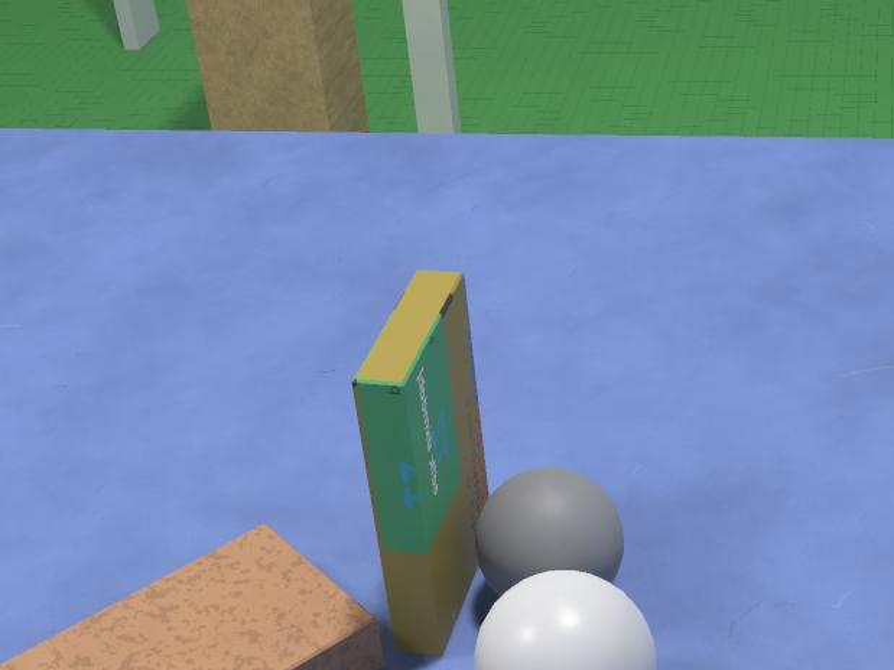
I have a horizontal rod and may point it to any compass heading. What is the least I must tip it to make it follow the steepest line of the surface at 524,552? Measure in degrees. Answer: 60
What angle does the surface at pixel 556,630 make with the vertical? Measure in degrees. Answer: 65
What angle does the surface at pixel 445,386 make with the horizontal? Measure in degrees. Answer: 90
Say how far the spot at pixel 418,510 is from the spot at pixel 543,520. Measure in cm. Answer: 4
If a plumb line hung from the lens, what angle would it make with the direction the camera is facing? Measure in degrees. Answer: 58
